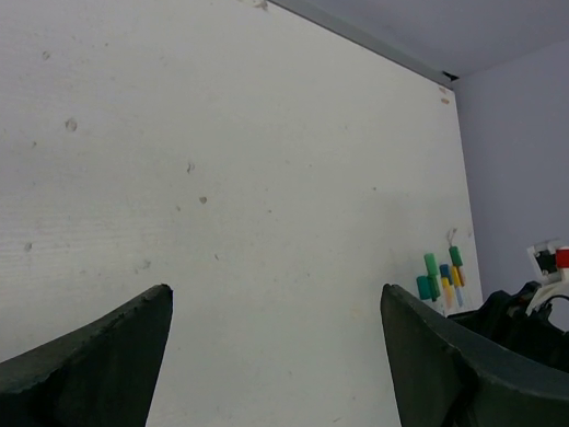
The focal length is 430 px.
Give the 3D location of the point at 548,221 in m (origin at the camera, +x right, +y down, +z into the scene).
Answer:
(0.428, 0.013, 0.666)

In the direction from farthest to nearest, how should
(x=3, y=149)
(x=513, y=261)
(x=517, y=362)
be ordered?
(x=513, y=261) > (x=3, y=149) > (x=517, y=362)

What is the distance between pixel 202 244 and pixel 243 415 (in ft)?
0.464

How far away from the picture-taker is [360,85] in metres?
0.530

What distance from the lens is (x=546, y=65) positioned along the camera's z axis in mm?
676

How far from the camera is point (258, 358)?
36.0 cm

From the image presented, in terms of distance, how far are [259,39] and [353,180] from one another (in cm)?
18.2

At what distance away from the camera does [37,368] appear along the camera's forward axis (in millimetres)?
80

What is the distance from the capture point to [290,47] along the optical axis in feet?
1.472

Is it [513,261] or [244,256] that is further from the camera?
[513,261]

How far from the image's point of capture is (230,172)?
36.9 cm

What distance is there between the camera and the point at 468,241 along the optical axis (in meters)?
0.687

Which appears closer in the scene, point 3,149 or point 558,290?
point 3,149

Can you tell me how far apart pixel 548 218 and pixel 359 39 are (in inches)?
16.54

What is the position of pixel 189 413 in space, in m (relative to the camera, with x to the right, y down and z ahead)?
(-0.069, 0.146, 0.310)

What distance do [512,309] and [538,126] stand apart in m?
0.406

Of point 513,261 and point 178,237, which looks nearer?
point 178,237

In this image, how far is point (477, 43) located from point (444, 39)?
0.210 feet

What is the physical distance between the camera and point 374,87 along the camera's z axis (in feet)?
1.817

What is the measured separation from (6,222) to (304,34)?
34.8 cm

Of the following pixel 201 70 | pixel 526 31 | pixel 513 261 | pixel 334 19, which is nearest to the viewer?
pixel 201 70

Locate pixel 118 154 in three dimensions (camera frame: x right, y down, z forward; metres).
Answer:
(-0.116, -0.041, 0.304)

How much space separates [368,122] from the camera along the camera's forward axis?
1.741ft
